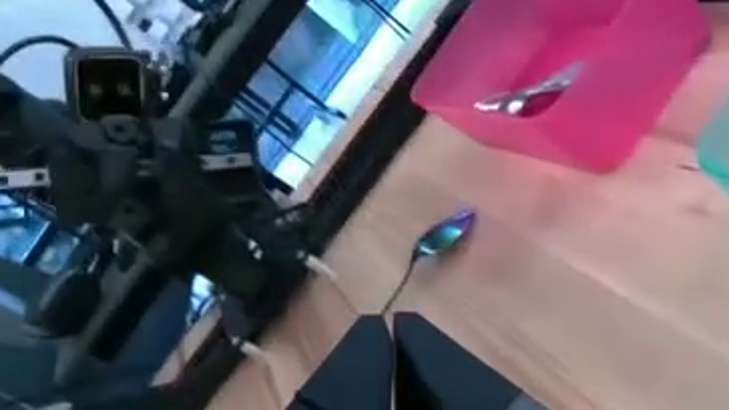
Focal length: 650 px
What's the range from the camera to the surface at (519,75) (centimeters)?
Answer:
approximately 54.6 cm
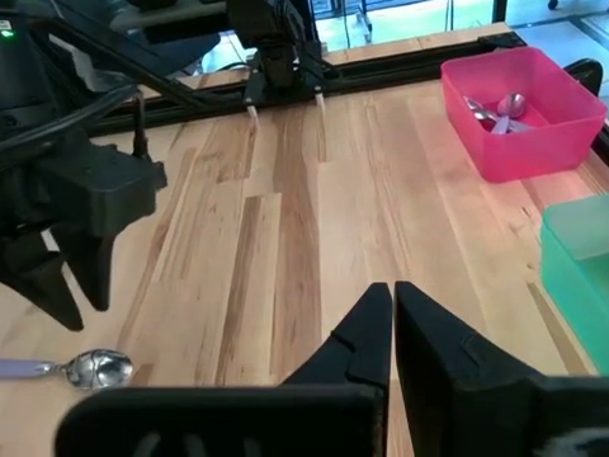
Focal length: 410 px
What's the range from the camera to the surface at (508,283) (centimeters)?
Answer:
approximately 33.8 cm
